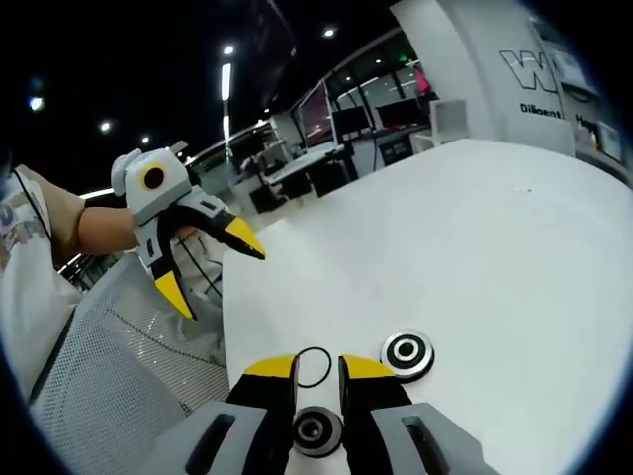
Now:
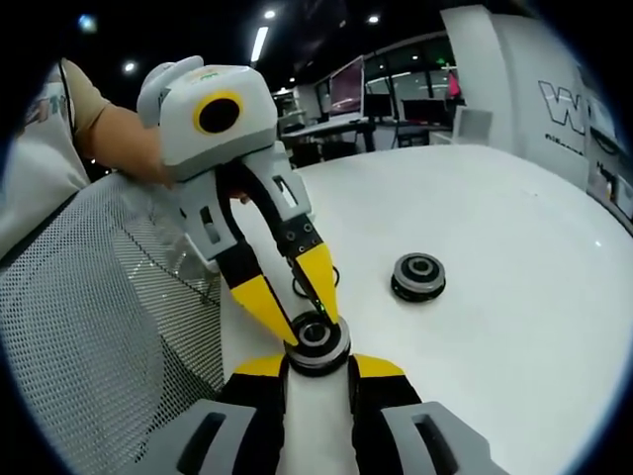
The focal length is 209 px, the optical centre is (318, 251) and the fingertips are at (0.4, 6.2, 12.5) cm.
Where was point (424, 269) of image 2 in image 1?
[410, 353]
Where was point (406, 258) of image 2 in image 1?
[390, 343]
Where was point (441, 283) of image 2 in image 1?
[428, 357]
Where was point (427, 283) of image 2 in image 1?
[413, 368]
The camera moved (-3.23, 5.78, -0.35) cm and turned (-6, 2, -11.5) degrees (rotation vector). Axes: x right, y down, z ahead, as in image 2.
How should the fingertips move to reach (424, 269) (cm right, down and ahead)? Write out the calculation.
In image 1: (410, 353)
Lens distortion: too large to triangulate
Depth by eye ~ 14.6 cm
Right of the camera ~ 8.1 cm
Down from the camera ~ 1.4 cm
From the fingertips = (right, down, depth) - fingertips = (8.1, 1.4, 14.6) - (0.4, 6.2, 12.5) = (7.7, -4.8, 2.1) cm
Between the fingers? no
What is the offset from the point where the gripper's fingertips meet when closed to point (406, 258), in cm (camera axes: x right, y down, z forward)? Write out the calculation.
In image 1: (390, 343)
Lens distortion: too large to triangulate
Depth by eye ~ 15.9 cm
Right of the camera ~ 7.0 cm
Down from the camera ~ 0.6 cm
From the fingertips = (right, down, depth) - fingertips = (7.0, 0.6, 15.9) - (0.4, 6.2, 12.5) = (6.6, -5.6, 3.4) cm
Between the fingers? no
